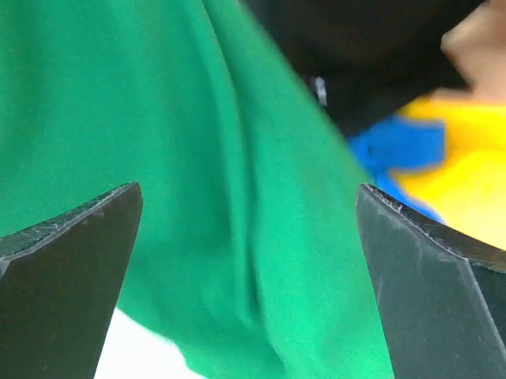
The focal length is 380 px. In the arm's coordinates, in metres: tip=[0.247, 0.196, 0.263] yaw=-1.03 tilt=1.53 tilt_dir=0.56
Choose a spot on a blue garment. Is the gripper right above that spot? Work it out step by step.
Blue garment: pixel (400, 143)
Going straight down, the gripper lands at: (362, 327)
Gap right in the image ≈ 0.070 m
Gap up in the image ≈ 0.165 m
Image right, in the arm's axes = (cos(yaw), sin(yaw)) = (cos(-1.03), sin(-1.03)) = (0.515, -0.857)
Image up, in the arm's axes = (-sin(yaw), cos(yaw)) = (0.857, 0.515)
Move = gap right * image right + gap up * image up = 0.070 * (0.515, -0.857) + 0.165 * (0.857, 0.515) = (0.177, 0.025) m
Goal = tip + move = (0.247, 0.196) + (0.177, 0.025) = (0.424, 0.221) m
Distance to move = sqrt(0.177^2 + 0.025^2) = 0.179 m
Lined up (within 0.02 m)? 0.179 >= 0.02, so no
